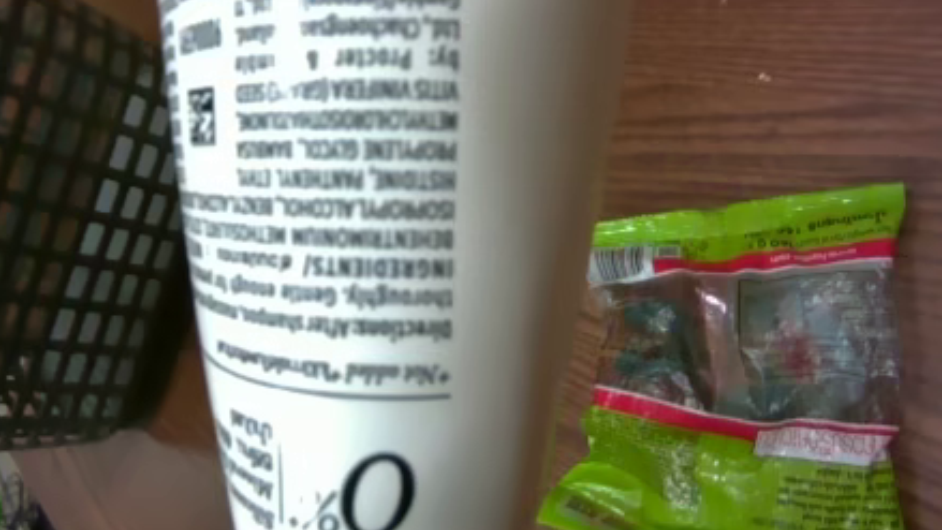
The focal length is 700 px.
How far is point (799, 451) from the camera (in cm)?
26.7
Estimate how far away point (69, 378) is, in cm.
57.5
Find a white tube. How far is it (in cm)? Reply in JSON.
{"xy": [395, 5], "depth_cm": 4.7}
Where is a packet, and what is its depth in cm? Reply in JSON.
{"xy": [734, 473], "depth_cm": 27.9}
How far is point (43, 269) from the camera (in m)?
0.532
